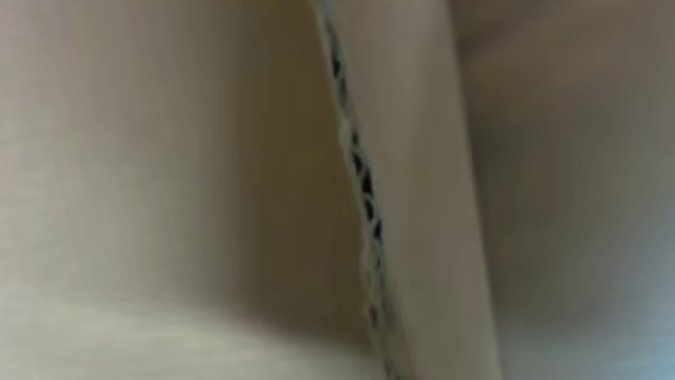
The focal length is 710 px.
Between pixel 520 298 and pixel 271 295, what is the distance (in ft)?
0.182

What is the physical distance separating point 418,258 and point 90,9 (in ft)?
0.296

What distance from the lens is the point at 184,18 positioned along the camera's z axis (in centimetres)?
16.4

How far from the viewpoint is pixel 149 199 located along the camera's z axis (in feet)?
0.558

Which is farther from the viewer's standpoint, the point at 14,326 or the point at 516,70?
the point at 14,326

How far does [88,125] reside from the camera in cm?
17.4

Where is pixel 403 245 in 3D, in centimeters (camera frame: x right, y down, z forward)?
(1.4, 1.1, 14.4)

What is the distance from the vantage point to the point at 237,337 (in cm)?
16.7

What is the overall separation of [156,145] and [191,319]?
40 millimetres

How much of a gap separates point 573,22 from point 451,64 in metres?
0.026

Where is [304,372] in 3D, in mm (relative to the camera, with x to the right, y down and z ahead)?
(-7, 41, 162)

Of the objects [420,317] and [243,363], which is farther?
[243,363]

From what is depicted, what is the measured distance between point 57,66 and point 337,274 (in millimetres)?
78

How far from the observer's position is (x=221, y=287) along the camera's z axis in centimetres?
16.7

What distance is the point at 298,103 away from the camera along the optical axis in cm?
15.7

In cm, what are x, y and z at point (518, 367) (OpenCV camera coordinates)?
(3.9, 3.8, 14.7)

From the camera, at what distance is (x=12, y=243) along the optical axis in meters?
0.183

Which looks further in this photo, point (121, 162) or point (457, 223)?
point (121, 162)

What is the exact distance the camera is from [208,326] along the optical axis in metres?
0.169

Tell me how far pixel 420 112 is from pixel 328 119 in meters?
0.020

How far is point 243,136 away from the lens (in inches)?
6.36
